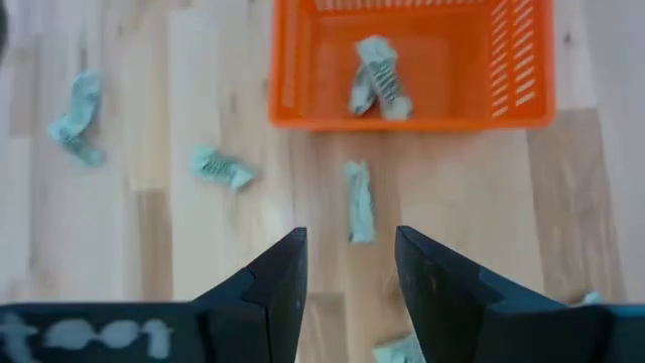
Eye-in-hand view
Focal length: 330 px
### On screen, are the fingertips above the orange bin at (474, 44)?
No.

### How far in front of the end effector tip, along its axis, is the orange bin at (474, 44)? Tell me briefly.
15.2 centimeters forward.

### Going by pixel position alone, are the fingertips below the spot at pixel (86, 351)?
No.

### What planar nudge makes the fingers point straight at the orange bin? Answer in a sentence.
Slide 9.5 centimeters right and 7.0 centimeters up.

